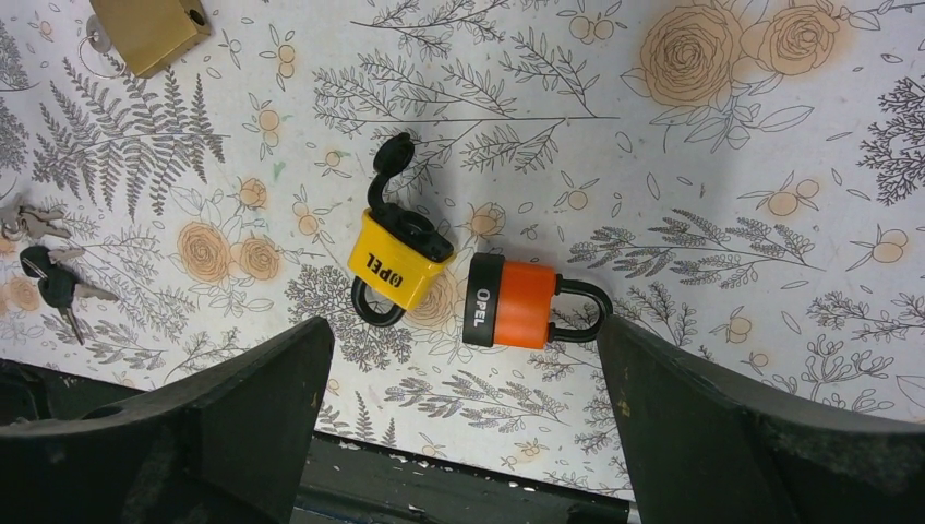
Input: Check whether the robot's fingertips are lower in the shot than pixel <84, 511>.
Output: Nope.
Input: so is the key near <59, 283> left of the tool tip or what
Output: yep
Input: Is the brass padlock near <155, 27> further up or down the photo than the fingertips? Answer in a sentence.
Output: The brass padlock near <155, 27> is further up in the photo.
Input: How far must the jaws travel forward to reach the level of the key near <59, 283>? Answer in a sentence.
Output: In the gripper's forward direction, the gap from the tips to the key near <59, 283> measures 117 mm.
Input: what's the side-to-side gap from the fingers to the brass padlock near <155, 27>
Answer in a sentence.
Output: Measured sideways from the fingers, the position of the brass padlock near <155, 27> is 162 mm left.
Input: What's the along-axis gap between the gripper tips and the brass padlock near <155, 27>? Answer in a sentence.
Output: The axial distance from the jaws to the brass padlock near <155, 27> is 170 mm.
